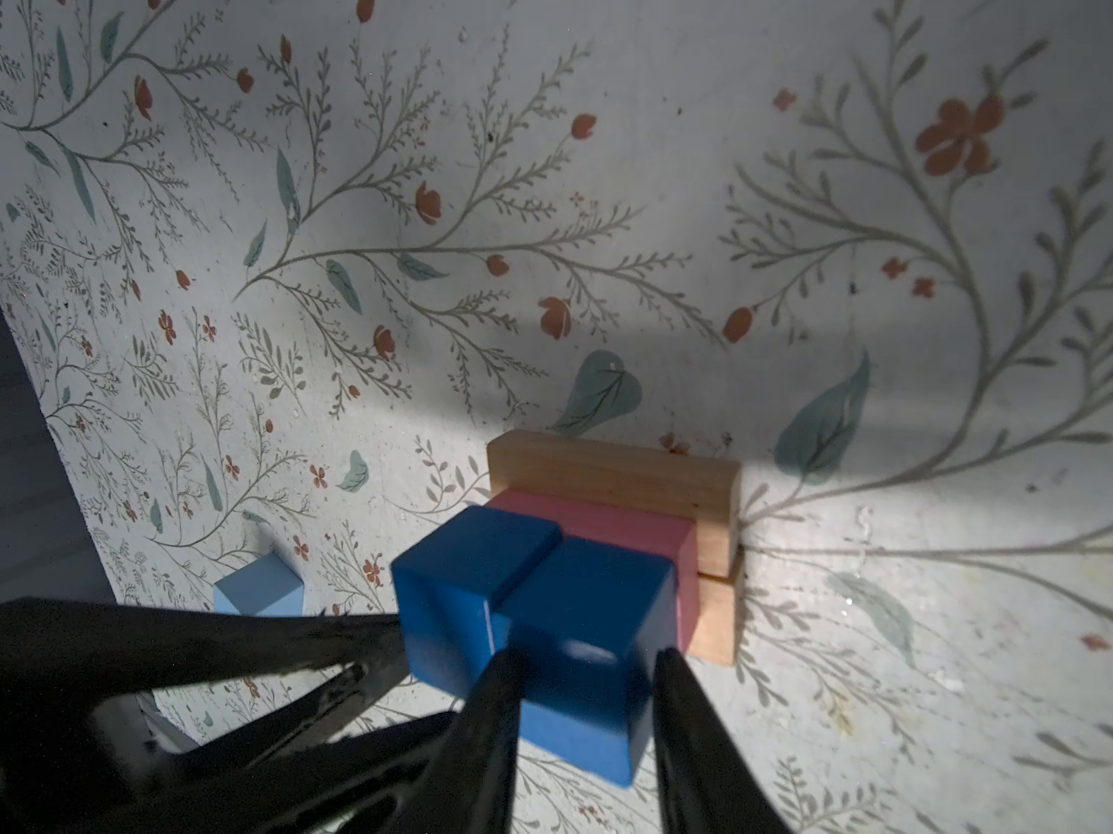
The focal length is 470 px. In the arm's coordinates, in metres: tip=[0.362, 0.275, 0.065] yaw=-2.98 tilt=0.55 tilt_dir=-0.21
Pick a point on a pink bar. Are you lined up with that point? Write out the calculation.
Pink bar: pixel (652, 534)
Spot straight below the gripper: (583, 674)
Gap right in the picture ≈ 0.002 m
Gap up in the picture ≈ 0.015 m
Picture right, in the arm's axes = (cos(yaw), sin(yaw)) = (cos(-2.98), sin(-2.98)) = (-0.987, -0.161)
Picture up, in the arm's axes = (-sin(yaw), cos(yaw)) = (0.161, -0.987)
Move = gap right × picture right + gap up × picture up = 0.002 × (-0.987, -0.161) + 0.015 × (0.161, -0.987) = (0.000, -0.015) m
New position = tip + move = (0.362, 0.275) + (0.000, -0.015) = (0.362, 0.260) m
Distance to move = √(0.000² + (-0.015)²) = 0.015 m
Lined up (within 0.02 m)? 0.015 < 0.02, so yes
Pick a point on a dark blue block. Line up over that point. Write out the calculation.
Dark blue block: pixel (467, 566)
Spot straight below the gripper: (583, 674)
Gap right in the picture ≈ -0.029 m
Gap up in the picture ≈ 0.014 m
Picture right, in the arm's axes = (cos(yaw), sin(yaw)) = (cos(-2.98), sin(-2.98)) = (-0.987, -0.161)
Picture up, in the arm's axes = (-sin(yaw), cos(yaw)) = (0.161, -0.987)
Move = gap right × picture right + gap up × picture up = -0.029 × (-0.987, -0.161) + 0.014 × (0.161, -0.987) = (0.031, -0.009) m
New position = tip + move = (0.362, 0.275) + (0.031, -0.009) = (0.393, 0.266) m
Distance to move = √(0.031² + (-0.009)²) = 0.032 m
Lined up before the move (within 0.02 m)? 0.032 ≥ 0.02, so no
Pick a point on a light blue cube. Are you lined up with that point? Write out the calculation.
Light blue cube: pixel (262, 589)
Spot straight below the gripper: (583, 674)
Gap right in the picture ≈ -0.218 m
Gap up in the picture ≈ -0.083 m (measured parallel to the ground, though from here the point appears above the landing spot)
Picture right, in the arm's axes = (cos(yaw), sin(yaw)) = (cos(-2.98), sin(-2.98)) = (-0.987, -0.161)
Picture up, in the arm's axes = (-sin(yaw), cos(yaw)) = (0.161, -0.987)
Move = gap right × picture right + gap up × picture up = -0.218 × (-0.987, -0.161) + (-0.083) × (0.161, -0.987) = (0.202, 0.117) m
New position = tip + move = (0.362, 0.275) + (0.202, 0.117) = (0.564, 0.392) m
Distance to move = √(0.202² + 0.117²) = 0.233 m
Lined up (within 0.02 m)? 0.233 ≥ 0.02, so no
